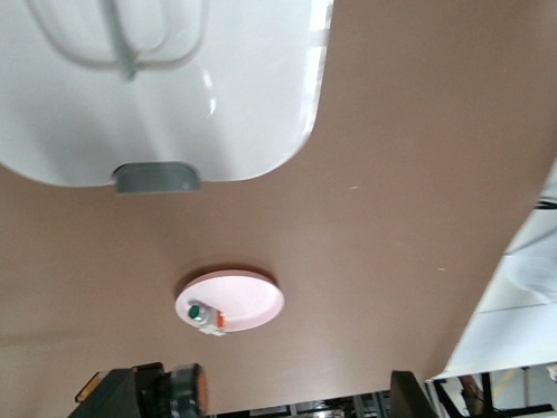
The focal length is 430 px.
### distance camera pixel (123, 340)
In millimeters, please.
It's 817 mm away.

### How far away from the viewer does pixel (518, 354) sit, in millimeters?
It's 1135 mm away.

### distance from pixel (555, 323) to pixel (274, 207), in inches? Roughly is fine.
About 33 in.

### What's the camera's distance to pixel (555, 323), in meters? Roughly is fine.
Approximately 1.01 m.

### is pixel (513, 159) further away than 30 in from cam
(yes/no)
no

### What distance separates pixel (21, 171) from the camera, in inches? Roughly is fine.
13 in.

